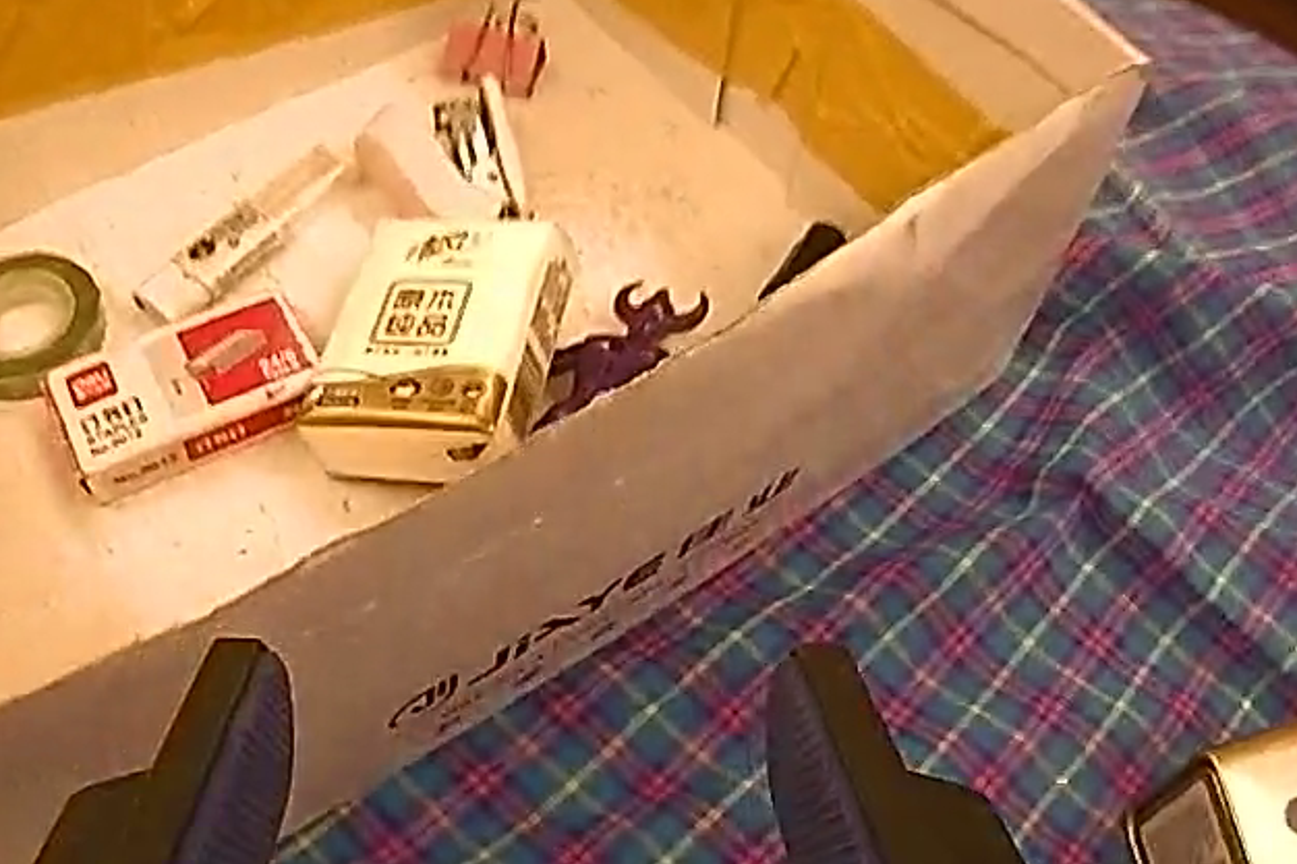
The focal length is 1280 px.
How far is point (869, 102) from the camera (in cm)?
34.7
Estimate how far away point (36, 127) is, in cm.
36.7
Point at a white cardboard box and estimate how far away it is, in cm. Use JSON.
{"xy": [632, 510], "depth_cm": 23.4}
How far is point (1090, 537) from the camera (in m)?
0.31
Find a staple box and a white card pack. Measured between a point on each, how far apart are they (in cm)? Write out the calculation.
Staple box: at (173, 398), depth ≈ 32.4 cm
White card pack: at (436, 349), depth ≈ 31.4 cm
Offset in the image plane ≈ 7.1 cm
Depth offset = 32.4 - 31.4 = 1.0 cm
Straight-line distance = √(offset in the image plane² + depth offset²) = √(7.1² + 1.0²) = 7.2 cm
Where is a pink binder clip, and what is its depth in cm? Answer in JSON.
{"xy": [498, 44], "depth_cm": 42.1}
